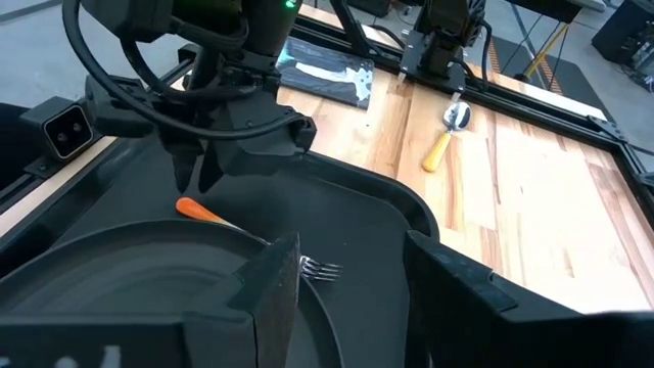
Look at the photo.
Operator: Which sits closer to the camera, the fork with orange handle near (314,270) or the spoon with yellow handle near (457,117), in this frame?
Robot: the fork with orange handle
